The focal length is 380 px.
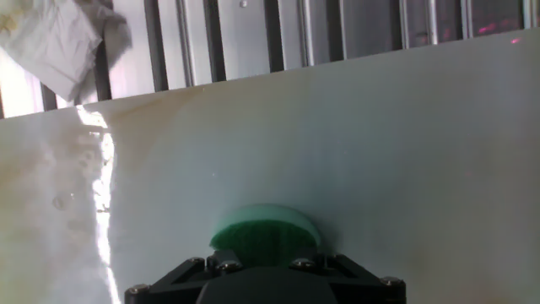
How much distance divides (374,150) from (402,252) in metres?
0.072

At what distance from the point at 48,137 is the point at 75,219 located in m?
0.060

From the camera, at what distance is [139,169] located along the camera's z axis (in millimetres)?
265

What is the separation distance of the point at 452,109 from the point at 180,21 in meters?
0.188

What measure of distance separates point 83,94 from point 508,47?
0.283m

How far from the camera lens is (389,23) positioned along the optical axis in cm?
24.8

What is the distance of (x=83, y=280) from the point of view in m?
0.274

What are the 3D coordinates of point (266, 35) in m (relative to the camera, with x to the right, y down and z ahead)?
(-0.004, -0.075, 0.253)

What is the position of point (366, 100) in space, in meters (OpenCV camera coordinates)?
(0.062, -0.032, 0.253)

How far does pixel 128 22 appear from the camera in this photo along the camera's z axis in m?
0.257

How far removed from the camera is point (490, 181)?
254 mm

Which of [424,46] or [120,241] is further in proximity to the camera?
[120,241]

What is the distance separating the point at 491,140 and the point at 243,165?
0.165 meters

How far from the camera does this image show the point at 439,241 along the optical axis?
259 millimetres

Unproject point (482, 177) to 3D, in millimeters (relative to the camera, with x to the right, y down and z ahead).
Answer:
(139, 19, 254)

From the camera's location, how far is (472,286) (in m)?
0.261

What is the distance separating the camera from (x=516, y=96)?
24.8 cm

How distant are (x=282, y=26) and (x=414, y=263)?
0.601ft

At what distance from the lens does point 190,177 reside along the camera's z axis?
264 mm
